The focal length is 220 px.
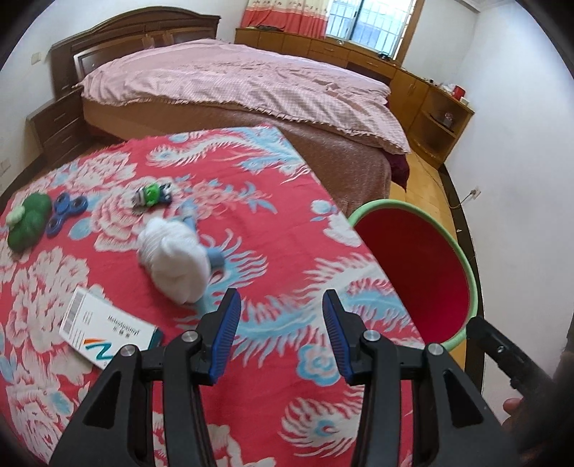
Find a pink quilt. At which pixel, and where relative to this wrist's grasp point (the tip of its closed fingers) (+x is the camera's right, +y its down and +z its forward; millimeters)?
(251, 82), offset (-124, -617, 545)

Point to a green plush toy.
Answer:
(29, 222)

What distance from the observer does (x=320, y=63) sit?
1547mm

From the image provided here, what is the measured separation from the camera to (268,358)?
0.474 feet

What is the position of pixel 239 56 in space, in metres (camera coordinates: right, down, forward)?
(-0.349, -1.424, 1.274)

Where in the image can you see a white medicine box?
[104,333]

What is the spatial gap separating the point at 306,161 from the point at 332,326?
64.7cm

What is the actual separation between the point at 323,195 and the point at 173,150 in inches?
8.81

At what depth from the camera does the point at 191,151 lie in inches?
11.05

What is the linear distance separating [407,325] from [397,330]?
1.4cm

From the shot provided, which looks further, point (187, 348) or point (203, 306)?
point (203, 306)

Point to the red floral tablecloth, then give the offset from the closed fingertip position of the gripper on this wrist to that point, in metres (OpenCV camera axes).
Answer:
(287, 377), offset (0.003, 0.067, 0.007)

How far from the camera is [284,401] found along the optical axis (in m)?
0.126

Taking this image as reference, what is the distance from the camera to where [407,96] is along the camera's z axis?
1.919 metres

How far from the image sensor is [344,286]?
0.194m

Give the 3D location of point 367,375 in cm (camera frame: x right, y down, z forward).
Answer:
(3.0, 4.9, 6.3)

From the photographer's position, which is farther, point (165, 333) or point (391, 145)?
point (391, 145)

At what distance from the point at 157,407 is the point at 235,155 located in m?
0.303

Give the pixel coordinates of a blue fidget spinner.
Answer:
[66,212]

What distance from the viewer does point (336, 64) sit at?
6.919 ft

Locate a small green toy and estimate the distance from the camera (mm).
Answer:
(153, 195), 199 mm

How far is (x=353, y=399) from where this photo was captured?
0.429ft

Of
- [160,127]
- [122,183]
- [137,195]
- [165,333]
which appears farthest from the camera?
[160,127]
